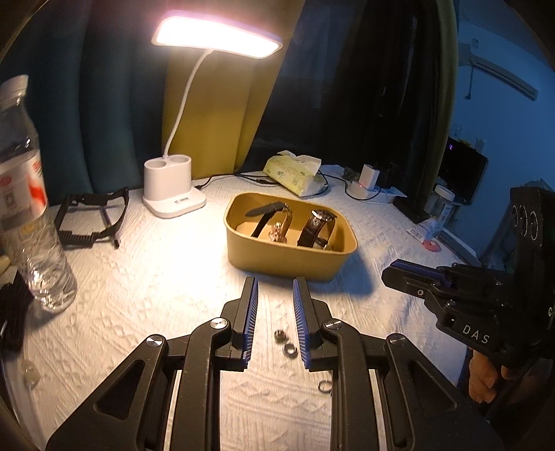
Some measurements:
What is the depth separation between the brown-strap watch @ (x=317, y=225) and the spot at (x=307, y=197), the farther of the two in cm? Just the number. 22
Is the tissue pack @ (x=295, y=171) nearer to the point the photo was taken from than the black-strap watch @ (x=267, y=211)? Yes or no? No.
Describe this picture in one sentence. Black gripper jaws reach over a table with a white textured cloth, where a yellow container holding watches sits near a glowing desk lamp, with small rings lying in front of it and dark curtains behind.
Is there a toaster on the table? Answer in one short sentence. No, there is no toaster on the table.
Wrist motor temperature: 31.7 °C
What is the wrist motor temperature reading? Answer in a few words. 31.7 °C
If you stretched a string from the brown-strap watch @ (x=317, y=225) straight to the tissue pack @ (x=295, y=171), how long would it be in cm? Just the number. 22
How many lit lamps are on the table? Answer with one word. One
